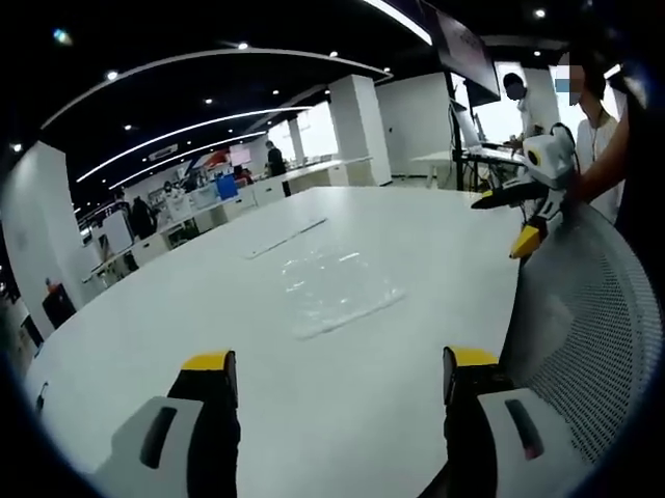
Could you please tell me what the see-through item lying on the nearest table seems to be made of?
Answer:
It seems to be made of thin, clear plastic.
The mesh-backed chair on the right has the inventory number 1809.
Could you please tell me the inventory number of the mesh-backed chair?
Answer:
The inventory number of the mesh-backed chair is 1809.
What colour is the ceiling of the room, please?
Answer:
Black
How far does point 407,176 lie from the point of view of this shot?
Answer:
4.77 metres
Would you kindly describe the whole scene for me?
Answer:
A gripper is held over a large table in a busy, open indoor space, with a flat item and a thin stick-like object lying on the surface. Another gripper-like device and a mesh-backed chair are on the right, near some people. Further back there are more people, long counters, pillars and strips of ceiling lights.
